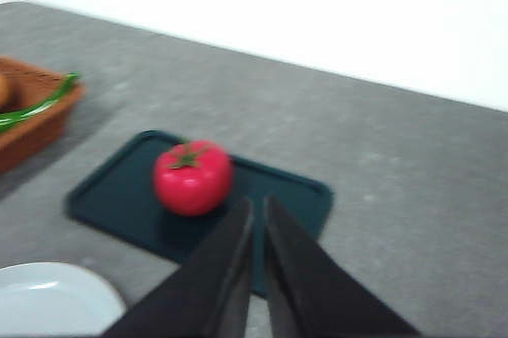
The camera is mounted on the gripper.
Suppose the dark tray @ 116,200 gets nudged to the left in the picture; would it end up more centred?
No

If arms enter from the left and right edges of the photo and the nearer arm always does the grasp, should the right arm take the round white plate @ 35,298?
No

